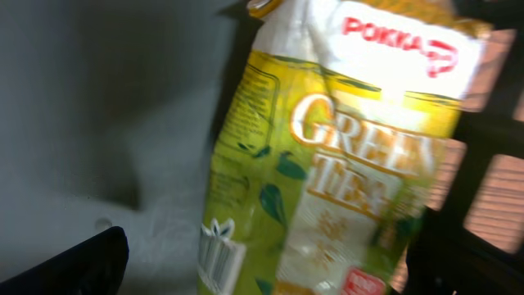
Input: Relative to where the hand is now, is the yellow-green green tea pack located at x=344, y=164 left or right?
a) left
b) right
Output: b)
